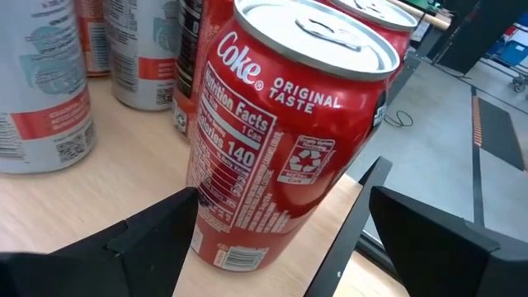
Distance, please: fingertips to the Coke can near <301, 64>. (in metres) approximately 0.055 m
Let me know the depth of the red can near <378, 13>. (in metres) approximately 0.125 m
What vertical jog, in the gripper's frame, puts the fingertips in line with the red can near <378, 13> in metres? up: 0.072 m
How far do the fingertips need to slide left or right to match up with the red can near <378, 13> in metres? right: 0.044 m
